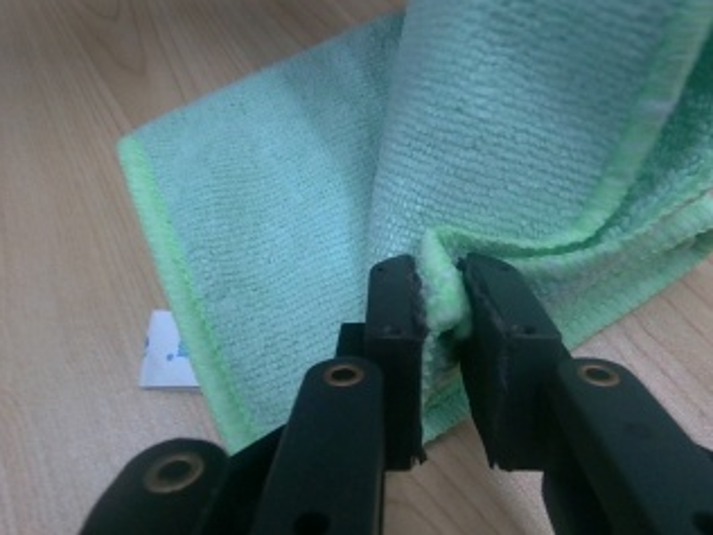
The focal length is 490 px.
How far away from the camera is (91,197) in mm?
167

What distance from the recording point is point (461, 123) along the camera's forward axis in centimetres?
9.7

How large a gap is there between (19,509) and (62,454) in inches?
0.55

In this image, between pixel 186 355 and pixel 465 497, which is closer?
pixel 465 497

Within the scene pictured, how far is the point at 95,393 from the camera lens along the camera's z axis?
13.4 centimetres

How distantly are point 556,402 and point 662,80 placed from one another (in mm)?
57

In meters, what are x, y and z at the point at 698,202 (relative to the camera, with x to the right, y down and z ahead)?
(0.070, -0.013, 0.095)

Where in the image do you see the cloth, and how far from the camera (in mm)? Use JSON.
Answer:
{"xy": [506, 143], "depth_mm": 95}

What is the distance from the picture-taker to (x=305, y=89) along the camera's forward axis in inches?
6.43

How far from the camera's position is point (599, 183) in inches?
3.60

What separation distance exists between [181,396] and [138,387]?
0.01m

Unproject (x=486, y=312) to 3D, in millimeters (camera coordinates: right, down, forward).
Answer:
(22, 8, 80)

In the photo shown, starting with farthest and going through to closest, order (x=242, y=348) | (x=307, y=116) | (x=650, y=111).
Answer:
(x=307, y=116) > (x=242, y=348) > (x=650, y=111)

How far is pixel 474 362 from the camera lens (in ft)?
0.28

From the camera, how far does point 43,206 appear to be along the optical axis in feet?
0.55

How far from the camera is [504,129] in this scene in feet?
0.31

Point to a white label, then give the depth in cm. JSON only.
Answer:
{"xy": [165, 348], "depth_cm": 13.6}

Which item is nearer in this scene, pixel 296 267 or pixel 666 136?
pixel 666 136

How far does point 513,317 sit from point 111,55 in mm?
197
